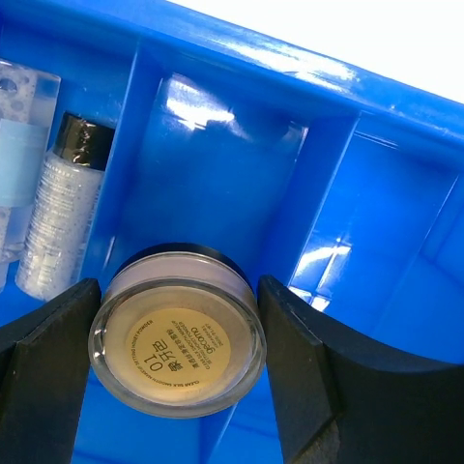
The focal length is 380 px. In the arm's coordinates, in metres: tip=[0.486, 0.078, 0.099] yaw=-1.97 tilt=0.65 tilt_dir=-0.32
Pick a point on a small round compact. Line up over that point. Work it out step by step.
Small round compact: at (178, 340)
Going straight down, the gripper lands at: (179, 284)
Error right in the picture ≈ 0.003 m
Error up in the picture ≈ -0.006 m
Picture right, in the arm's axes = (cos(yaw), sin(yaw)) = (cos(-1.97), sin(-1.97)) = (-0.389, -0.921)
Picture up, in the arm's axes = (-sin(yaw), cos(yaw)) = (0.921, -0.389)
Move = error right × picture right + error up × picture up = 0.003 × (-0.389, -0.921) + (-0.006) × (0.921, -0.389) = (-0.007, 0.000) m
New position = tip + move = (0.486, 0.078) + (-0.007, 0.000) = (0.479, 0.078) m
Length of the move = √((-0.007)² + 0.000²) = 0.007 m
Already lined up (within 0.02 m)? 0.007 < 0.02, so yes
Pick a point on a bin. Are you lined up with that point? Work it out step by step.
Bin: at (346, 183)
Going straight down, the gripper lands at: (179, 284)
Error right in the picture ≈ 0.081 m
Error up in the picture ≈ 0.033 m
Picture right, in the arm's axes = (cos(yaw), sin(yaw)) = (cos(-1.97), sin(-1.97)) = (-0.389, -0.921)
Picture up, in the arm's axes = (-sin(yaw), cos(yaw)) = (0.921, -0.389)
Move = error right × picture right + error up × picture up = 0.081 × (-0.389, -0.921) + 0.033 × (0.921, -0.389) = (-0.001, -0.087) m
New position = tip + move = (0.486, 0.078) + (-0.001, -0.087) = (0.485, -0.009) m
Length of the move = √((-0.001)² + (-0.087)²) = 0.087 m
Lined up (within 0.02 m)? 0.087 ≥ 0.02, so no
